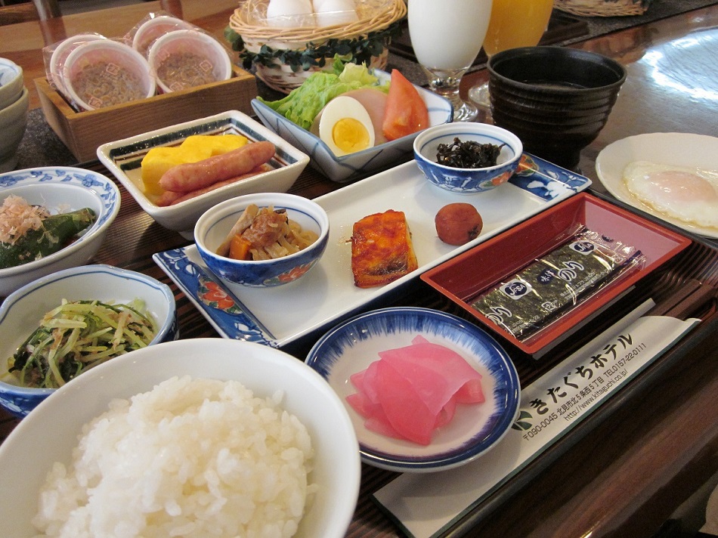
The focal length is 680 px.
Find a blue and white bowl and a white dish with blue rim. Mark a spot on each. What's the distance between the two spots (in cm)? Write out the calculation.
Blue and white bowl: at (466, 418), depth ≈ 31.5 cm
White dish with blue rim: at (335, 263), depth ≈ 41.2 cm
Difference in the image plane ≈ 9.7 cm
Depth difference = 41.2 − 31.5 = 9.7 cm
Distance = √(difference in the image plane² + depth difference²) = √(9.7² + 9.7²) = 13.7 cm
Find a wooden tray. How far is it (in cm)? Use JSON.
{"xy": [140, 112], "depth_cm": 52.1}
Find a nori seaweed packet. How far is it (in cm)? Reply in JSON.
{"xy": [557, 282], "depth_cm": 39.9}
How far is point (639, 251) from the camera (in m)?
0.415
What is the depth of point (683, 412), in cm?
32.3
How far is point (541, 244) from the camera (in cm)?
43.4
